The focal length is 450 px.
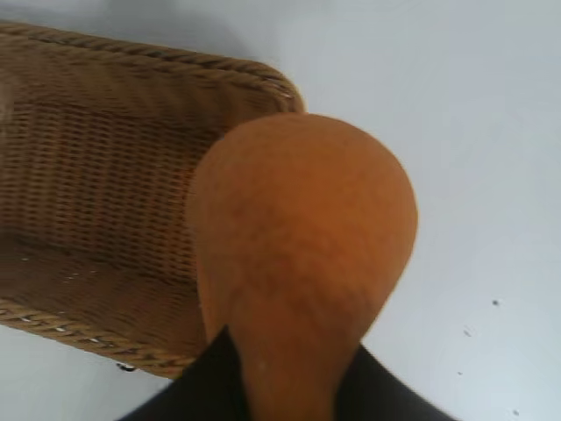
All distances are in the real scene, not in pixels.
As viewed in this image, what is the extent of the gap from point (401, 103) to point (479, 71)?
6.1 centimetres

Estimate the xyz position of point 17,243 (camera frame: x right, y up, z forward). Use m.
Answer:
(-0.201, -0.032, 0.343)

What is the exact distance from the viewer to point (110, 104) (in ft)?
1.082

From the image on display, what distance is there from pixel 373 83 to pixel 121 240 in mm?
223

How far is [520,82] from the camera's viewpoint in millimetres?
329

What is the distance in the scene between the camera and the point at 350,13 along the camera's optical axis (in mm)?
346

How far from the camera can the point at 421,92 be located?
0.337 meters

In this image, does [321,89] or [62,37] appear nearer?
[62,37]

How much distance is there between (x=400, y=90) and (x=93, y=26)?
9.75 inches

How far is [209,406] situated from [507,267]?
308 mm

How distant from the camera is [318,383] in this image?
75 millimetres

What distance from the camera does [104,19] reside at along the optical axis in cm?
36.4

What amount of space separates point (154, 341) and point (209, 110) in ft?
0.491

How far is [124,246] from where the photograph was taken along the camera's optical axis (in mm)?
337

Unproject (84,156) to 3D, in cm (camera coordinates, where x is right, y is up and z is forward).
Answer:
(-15.2, 3.4, 34.7)

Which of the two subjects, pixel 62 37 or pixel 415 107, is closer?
pixel 62 37

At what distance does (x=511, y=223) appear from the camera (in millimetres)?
324

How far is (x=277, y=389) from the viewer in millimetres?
81

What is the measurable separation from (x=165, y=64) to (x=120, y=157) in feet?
0.357

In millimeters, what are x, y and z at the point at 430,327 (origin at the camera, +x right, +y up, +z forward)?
(106, -91, 326)
